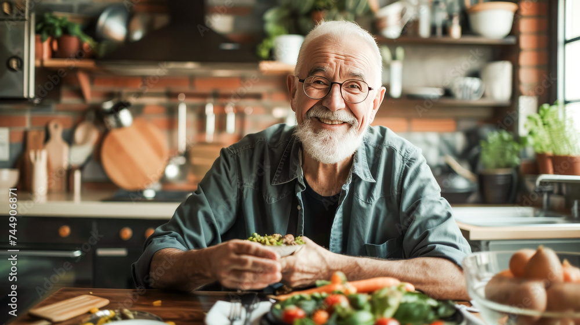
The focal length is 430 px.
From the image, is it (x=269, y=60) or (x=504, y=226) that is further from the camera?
(x=269, y=60)

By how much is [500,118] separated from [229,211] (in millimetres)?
2171

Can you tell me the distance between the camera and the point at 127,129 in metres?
2.82

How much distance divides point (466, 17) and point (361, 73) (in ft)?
6.12

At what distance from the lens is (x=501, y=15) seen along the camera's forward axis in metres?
2.63

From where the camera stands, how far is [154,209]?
222cm

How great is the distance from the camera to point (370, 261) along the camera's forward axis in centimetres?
111

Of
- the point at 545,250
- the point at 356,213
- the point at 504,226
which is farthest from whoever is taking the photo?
the point at 504,226

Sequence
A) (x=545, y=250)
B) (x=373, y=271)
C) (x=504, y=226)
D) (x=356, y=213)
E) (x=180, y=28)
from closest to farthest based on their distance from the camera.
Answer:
(x=545, y=250)
(x=373, y=271)
(x=356, y=213)
(x=504, y=226)
(x=180, y=28)

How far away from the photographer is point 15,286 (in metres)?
2.26

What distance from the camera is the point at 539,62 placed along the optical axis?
2688 millimetres

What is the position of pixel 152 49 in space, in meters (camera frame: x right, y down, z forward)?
(-0.79, -0.65, 2.47)

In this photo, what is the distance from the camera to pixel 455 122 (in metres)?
2.91

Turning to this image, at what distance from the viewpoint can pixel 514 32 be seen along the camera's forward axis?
108 inches

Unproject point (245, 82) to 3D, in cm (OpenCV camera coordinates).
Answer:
(-30, -53, 287)

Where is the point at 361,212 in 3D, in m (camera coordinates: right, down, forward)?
(0.23, 0.16, 1.37)

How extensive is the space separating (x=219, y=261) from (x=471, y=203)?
2.09m

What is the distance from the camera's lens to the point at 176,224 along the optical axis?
1297mm

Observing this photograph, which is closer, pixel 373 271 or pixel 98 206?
pixel 373 271

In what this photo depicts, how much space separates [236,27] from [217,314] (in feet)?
7.80

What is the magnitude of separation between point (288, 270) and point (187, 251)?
0.32 meters

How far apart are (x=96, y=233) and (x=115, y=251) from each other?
0.15 meters

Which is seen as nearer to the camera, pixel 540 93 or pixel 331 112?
pixel 331 112
